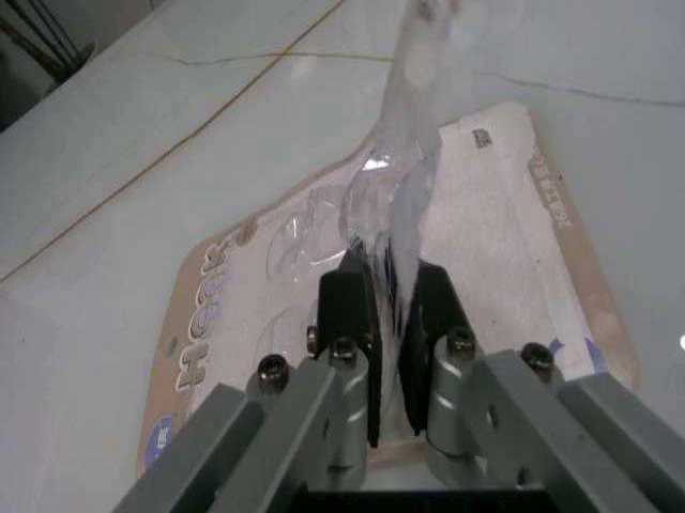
The spot at pixel 497,186 is at a depth of 13.5 cm.
Looking through the camera, the spot at pixel 191,144 is about 26.4 cm away.
By my estimate, the spot at pixel 304,60 is 24.5 cm from the camera.
The picture puts the spot at pixel 291,86 at a depth of 23.7 cm.
